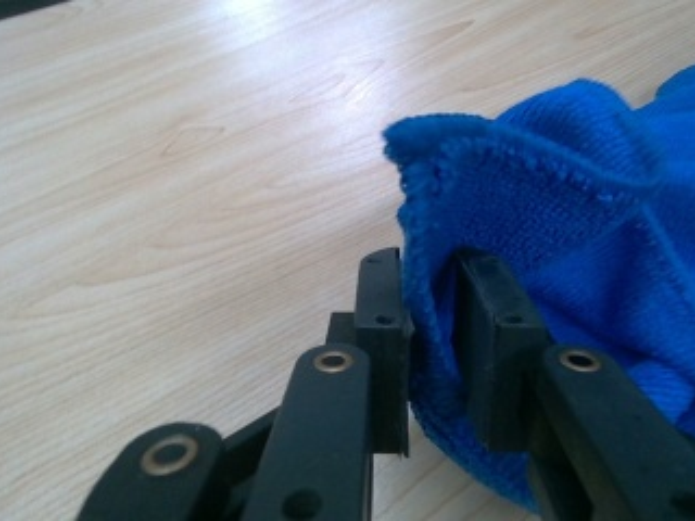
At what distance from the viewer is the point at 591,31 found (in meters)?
0.276

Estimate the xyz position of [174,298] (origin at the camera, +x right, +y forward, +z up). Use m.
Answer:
(-0.064, 0.180, -0.014)

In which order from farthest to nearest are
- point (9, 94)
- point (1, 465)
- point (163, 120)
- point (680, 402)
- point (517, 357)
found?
point (9, 94)
point (163, 120)
point (1, 465)
point (680, 402)
point (517, 357)

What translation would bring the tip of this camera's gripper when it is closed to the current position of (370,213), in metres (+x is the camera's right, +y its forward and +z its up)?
(-0.008, 0.087, 0.027)

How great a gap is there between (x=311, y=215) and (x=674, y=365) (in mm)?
139

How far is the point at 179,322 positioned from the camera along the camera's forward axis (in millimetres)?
174

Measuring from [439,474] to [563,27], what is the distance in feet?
0.899

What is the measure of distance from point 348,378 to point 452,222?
44mm

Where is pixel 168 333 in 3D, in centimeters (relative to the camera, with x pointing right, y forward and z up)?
(-6.3, 17.1, -2.6)

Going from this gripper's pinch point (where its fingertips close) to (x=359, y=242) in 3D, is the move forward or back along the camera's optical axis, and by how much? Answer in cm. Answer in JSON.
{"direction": "forward", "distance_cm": 7.8}

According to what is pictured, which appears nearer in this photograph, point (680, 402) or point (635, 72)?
point (680, 402)

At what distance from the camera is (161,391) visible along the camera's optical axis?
15.9cm

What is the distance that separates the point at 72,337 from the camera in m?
0.173

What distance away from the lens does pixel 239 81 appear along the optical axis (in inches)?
10.34

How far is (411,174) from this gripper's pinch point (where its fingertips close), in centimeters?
3.5

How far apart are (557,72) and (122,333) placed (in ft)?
0.815

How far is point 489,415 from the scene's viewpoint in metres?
0.076

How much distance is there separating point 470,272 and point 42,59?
11.97 inches

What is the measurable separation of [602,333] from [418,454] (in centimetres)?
6.7

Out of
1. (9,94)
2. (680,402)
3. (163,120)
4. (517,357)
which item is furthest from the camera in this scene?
(9,94)

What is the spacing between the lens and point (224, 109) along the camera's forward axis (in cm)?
24.7

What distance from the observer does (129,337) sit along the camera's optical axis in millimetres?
172

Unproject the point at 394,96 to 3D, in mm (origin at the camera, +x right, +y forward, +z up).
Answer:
(25, 247, 86)

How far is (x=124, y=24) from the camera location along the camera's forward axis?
0.307 metres

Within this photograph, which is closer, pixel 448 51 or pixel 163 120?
pixel 163 120

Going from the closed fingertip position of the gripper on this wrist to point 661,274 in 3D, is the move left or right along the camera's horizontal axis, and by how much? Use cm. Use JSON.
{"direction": "right", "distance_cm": 6.2}
